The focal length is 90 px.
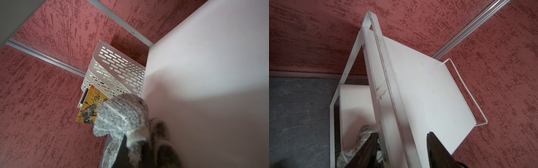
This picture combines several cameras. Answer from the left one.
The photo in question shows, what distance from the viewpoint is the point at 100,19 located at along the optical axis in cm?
34.0

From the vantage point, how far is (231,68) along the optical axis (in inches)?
2.45

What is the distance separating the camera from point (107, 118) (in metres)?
0.09

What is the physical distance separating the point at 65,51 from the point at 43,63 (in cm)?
21.9

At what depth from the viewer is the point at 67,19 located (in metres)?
0.36

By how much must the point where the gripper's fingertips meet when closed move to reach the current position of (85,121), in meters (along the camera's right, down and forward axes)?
(-0.209, 0.111, 0.323)

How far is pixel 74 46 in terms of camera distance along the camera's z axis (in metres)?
0.50

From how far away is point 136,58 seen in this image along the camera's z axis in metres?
0.48

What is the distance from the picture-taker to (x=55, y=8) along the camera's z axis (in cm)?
33.4

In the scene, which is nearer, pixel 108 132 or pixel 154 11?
pixel 108 132

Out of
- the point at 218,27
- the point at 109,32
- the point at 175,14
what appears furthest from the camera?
the point at 109,32

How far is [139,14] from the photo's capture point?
0.981 feet

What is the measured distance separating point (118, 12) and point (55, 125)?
0.69 meters

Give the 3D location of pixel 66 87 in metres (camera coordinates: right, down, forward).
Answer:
(-0.464, 0.035, 0.663)

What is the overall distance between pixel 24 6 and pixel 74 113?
67.6cm

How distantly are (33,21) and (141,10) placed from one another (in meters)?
0.47

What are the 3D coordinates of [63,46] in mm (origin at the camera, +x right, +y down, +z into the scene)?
(-381, -181, 515)

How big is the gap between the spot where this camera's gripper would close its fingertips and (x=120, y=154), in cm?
3.1

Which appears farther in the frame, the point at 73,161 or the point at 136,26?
the point at 73,161

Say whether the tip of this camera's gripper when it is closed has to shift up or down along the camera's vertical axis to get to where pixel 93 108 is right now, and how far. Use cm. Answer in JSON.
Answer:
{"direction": "down", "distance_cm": 6.2}

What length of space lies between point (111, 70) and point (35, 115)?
58.3cm

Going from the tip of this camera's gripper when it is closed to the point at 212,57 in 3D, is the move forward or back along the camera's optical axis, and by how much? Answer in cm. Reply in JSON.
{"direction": "back", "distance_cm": 1.9}

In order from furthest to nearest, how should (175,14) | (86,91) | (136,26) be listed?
(86,91)
(136,26)
(175,14)

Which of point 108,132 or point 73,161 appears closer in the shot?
point 108,132

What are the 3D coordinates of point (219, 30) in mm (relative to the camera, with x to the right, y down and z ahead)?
(76, -42, 82)

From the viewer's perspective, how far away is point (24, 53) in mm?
589

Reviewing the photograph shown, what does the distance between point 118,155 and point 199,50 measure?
0.11m
